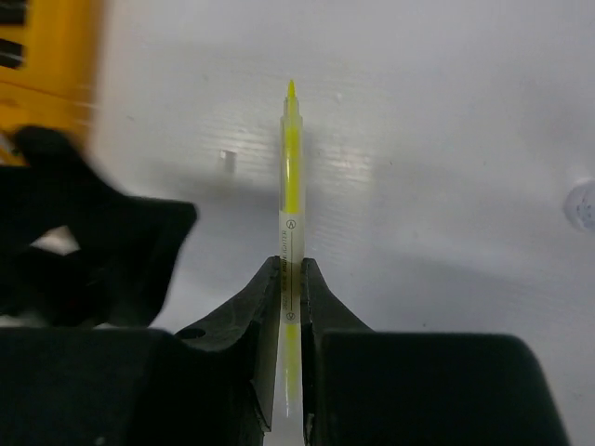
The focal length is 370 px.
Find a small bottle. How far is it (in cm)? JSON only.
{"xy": [579, 206], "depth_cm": 21.8}
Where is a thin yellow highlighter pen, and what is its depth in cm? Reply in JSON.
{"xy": [292, 197], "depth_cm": 13.2}
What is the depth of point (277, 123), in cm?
26.9
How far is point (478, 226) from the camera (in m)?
0.23
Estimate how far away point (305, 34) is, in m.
0.26
